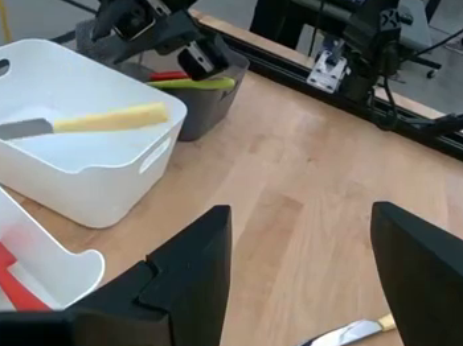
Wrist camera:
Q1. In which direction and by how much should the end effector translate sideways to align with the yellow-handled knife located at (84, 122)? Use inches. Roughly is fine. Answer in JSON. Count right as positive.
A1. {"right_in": -8}

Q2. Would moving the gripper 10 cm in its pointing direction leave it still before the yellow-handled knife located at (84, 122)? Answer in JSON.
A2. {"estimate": true}

